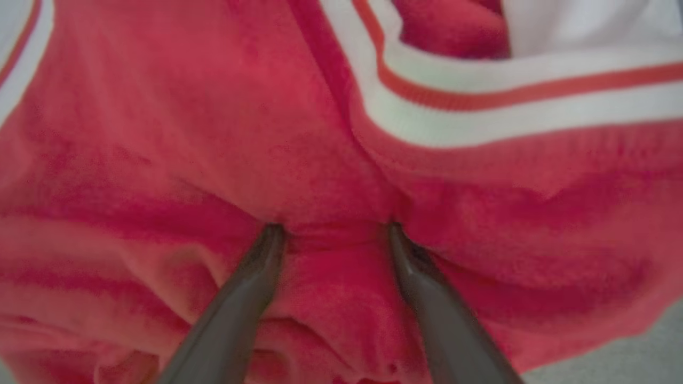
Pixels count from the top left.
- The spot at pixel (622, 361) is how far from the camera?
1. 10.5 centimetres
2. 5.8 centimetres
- 1
